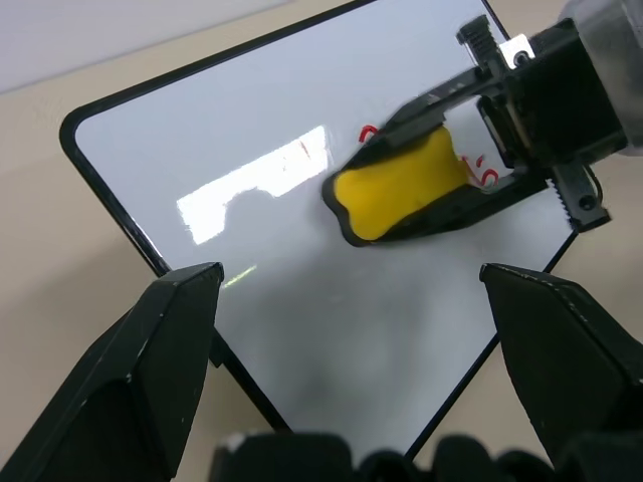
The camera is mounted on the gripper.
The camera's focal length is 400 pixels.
The depth of the spot at pixel column 533, row 311 is 8.2 cm.
A straight line from the yellow eraser at pixel column 400, row 184 to the spot at pixel column 436, row 370 would be 8.0 cm long.
The yellow eraser at pixel column 400, row 184 is at a depth of 16.1 cm.
Of the pair the spot at pixel column 624, row 335 and the spot at pixel column 510, row 147, the one farther out is the spot at pixel column 510, row 147.
The spot at pixel column 565, row 85 is at a depth of 13.0 cm.
Comparing the spot at pixel column 436, row 370 with the spot at pixel column 290, row 442, the nearer to the camera is the spot at pixel column 290, row 442.
From where the picture was taken, the spot at pixel column 390, row 283 is about 17.1 cm away.
